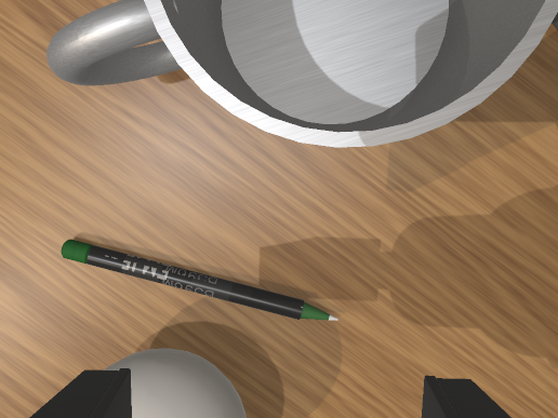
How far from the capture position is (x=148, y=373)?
16.2cm

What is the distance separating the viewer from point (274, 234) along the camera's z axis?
191 millimetres

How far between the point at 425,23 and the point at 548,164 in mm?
66

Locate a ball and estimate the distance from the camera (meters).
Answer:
(183, 405), 0.156 meters

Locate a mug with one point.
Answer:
(328, 27)

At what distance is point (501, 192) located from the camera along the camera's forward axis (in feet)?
0.600

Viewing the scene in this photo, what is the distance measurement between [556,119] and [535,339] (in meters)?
0.081

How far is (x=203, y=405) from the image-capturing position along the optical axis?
15.9cm

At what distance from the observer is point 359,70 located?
17.4cm

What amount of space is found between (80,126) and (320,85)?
0.090 m

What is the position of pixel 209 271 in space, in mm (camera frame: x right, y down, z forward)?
(-27, 24, 195)

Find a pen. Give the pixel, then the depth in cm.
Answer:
[191,281], 18.9 cm

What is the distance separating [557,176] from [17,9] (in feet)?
0.662

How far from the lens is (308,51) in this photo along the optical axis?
0.174 metres

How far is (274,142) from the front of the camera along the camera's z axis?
185 millimetres

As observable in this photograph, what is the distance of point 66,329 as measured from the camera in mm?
204

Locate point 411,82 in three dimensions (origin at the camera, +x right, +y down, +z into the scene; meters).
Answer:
(0.045, -0.043, 0.174)
